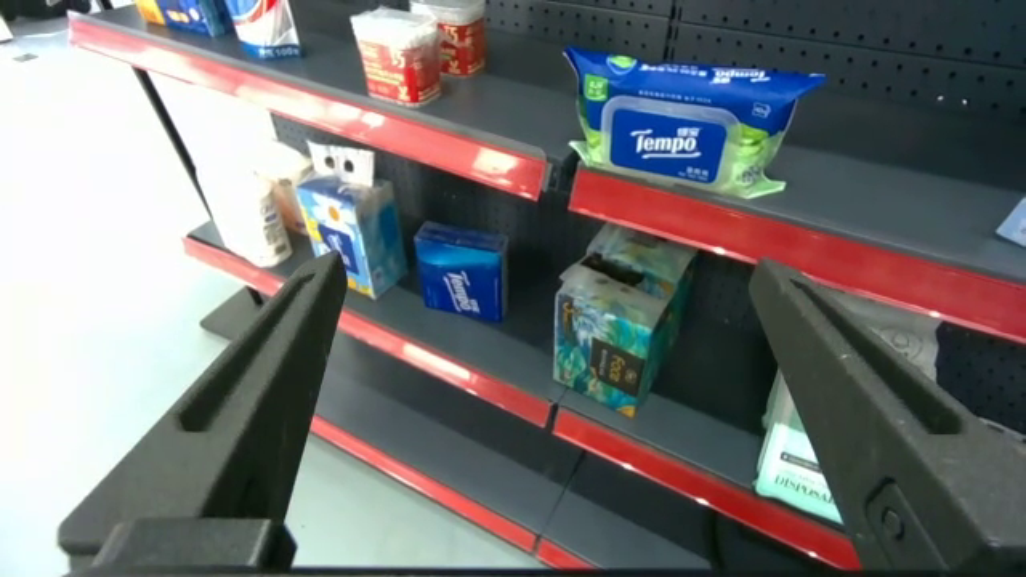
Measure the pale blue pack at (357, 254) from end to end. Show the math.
Actual size ≈ 21.0 cm
Edge pixels: (342, 182), (367, 296)
Apparent size = √((367 − 342)² + (296 − 182)²) = 117 px
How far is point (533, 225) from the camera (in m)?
0.98
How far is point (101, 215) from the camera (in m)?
2.14
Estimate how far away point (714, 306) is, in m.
0.89
